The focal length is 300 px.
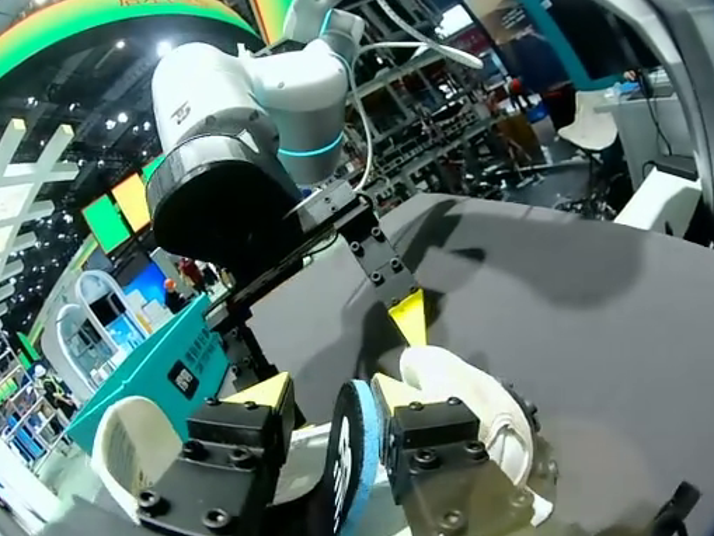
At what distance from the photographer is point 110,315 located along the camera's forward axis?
13.944ft

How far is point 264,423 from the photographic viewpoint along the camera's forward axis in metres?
0.071

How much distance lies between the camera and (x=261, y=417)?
0.073 metres

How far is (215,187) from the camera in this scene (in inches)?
4.85

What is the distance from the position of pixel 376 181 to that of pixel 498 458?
227.3cm

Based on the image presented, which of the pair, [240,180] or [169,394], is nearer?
[240,180]

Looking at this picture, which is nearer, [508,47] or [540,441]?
[540,441]

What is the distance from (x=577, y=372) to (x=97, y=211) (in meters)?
8.281

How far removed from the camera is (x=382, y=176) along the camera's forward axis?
2237 mm

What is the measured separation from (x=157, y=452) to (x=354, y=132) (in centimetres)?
228.7

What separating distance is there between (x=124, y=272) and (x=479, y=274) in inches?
302.86

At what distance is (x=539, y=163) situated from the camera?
7.807ft

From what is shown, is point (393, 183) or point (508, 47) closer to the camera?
point (393, 183)

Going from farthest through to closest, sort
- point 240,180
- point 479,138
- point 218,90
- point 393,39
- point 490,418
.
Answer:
1. point 479,138
2. point 393,39
3. point 218,90
4. point 240,180
5. point 490,418

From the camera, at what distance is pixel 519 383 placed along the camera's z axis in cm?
18.5

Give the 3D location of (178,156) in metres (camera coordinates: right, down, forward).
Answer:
(-0.083, -0.053, 0.115)

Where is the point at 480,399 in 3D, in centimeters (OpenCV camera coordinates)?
(4.6, 4.8, 9.5)

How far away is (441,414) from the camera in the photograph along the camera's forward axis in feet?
0.248

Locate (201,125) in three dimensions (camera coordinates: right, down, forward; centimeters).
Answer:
(-11.0, -10.2, 17.3)

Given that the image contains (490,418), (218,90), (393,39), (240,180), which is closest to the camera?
(490,418)

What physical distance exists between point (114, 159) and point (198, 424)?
25.874ft

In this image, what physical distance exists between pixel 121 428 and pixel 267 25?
6.119 meters

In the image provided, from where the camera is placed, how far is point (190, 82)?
187 millimetres
